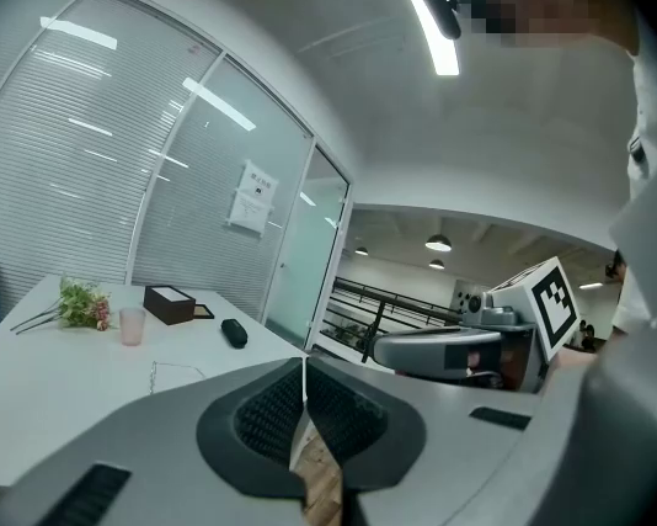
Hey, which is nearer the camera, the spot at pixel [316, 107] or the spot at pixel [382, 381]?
the spot at pixel [382, 381]
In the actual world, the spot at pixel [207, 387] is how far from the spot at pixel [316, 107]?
about 2.29 m
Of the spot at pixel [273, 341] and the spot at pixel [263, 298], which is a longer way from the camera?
the spot at pixel [263, 298]
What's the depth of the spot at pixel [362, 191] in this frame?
about 2.54 m
